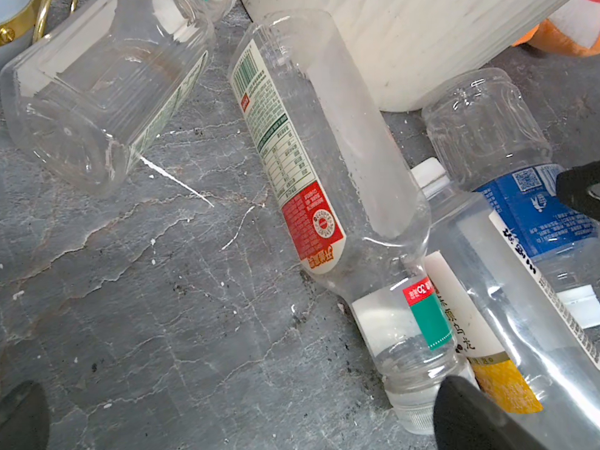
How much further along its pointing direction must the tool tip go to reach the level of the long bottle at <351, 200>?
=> Approx. 4.1 in.
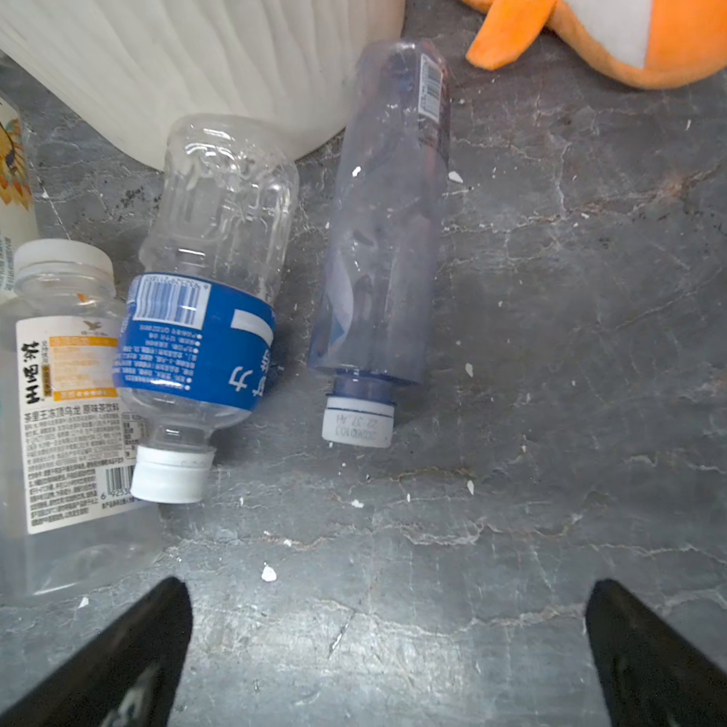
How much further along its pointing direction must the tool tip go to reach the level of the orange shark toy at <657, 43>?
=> Approx. 6.1 in.
